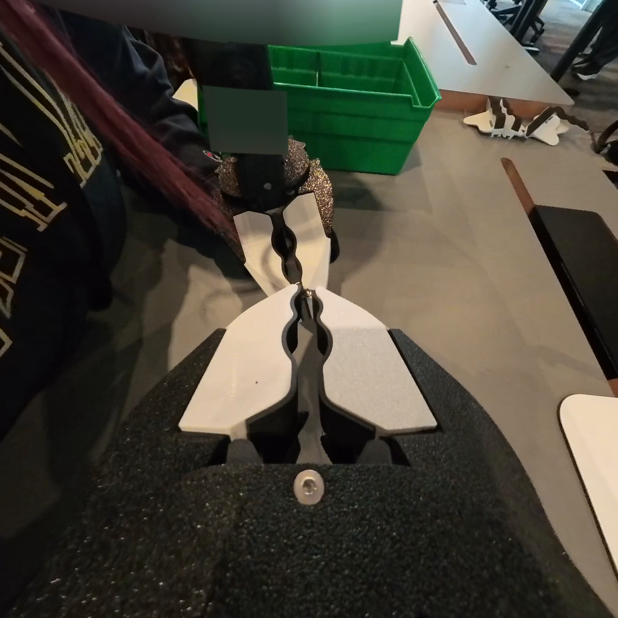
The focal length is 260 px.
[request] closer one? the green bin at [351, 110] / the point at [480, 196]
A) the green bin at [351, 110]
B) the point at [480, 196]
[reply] A)
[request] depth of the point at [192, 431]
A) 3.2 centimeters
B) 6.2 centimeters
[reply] B)
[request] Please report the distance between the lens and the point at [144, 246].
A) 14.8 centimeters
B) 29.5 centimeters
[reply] B)
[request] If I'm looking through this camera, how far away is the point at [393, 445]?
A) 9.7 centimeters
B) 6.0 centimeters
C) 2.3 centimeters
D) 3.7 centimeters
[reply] B)
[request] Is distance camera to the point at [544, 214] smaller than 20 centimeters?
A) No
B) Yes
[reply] A)
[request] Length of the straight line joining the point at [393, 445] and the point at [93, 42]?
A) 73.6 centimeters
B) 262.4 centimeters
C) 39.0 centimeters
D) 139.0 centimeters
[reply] C)
